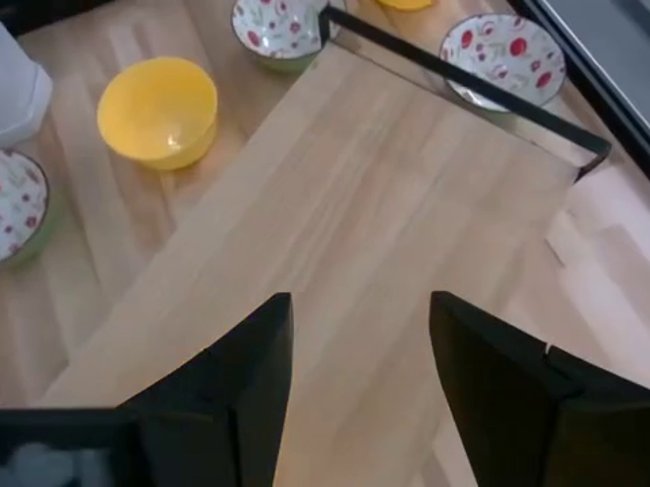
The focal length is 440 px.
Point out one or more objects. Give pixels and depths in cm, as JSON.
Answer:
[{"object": "board", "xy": [413, 203], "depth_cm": 28.1}]

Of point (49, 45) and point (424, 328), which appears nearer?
point (424, 328)

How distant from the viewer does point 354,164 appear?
0.959 ft

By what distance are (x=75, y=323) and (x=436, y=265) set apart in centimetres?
34.1

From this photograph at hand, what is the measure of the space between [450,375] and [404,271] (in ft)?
0.576

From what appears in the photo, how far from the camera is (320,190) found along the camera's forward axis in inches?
11.33

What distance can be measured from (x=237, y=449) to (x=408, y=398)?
0.658 ft

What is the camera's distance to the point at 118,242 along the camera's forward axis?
440 mm

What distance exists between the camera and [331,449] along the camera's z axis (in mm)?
238

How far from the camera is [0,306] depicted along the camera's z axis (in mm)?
424

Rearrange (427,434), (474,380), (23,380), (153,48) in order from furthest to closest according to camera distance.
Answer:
(153,48) → (23,380) → (427,434) → (474,380)

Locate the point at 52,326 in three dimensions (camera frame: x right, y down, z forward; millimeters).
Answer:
(-255, 78, 416)

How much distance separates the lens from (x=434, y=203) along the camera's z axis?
28.1 centimetres

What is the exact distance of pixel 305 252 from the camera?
275 millimetres

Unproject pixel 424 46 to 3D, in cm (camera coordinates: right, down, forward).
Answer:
(11.4, -22.5, 50.2)

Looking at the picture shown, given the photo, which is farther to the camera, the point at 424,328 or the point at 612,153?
the point at 612,153

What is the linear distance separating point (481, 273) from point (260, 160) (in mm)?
159

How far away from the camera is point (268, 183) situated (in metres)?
0.291
